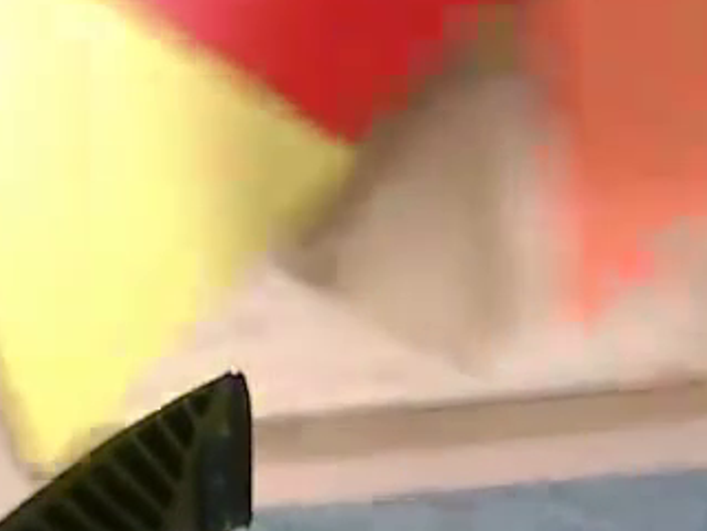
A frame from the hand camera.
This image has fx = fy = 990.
- distance camera the spot at pixel (93, 421)
Round it.
- Around 15 cm.
- How far is the spot at pixel (428, 58) from me, looking through this camera? Round it.
- Roughly 11 cm.
- I'd like the distance from the camera to the spot at pixel (300, 166). Round it.
- I'd say 12 cm.
- Tell me the distance between the camera and the spot at pixel (428, 230). Round it.
- It's 13 cm away.
- Any idea how far the spot at pixel (93, 421) is from the spot at pixel (446, 87)? Round it.
- Approximately 8 cm.
- What distance is the spot at pixel (446, 87) from the camera at? Round it.
- The depth is 12 cm.
